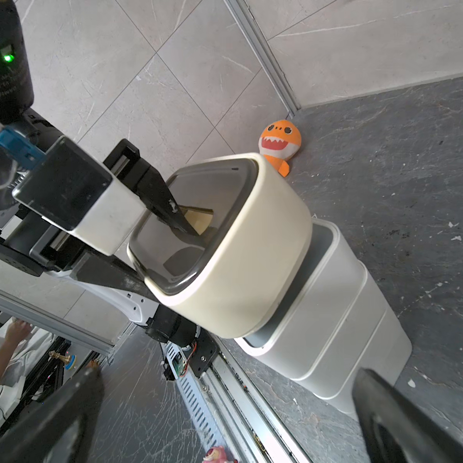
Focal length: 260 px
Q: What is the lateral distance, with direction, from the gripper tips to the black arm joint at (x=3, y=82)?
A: left by 128 millimetres
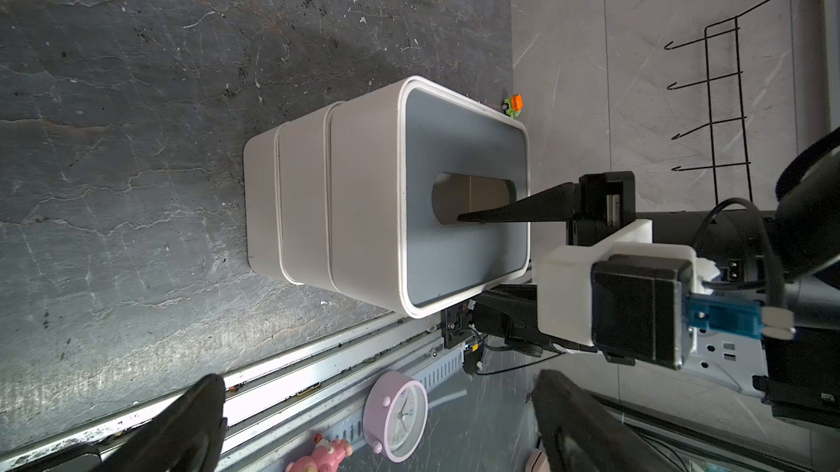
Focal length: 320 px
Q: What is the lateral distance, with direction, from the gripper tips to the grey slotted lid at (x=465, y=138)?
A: right by 54 millimetres
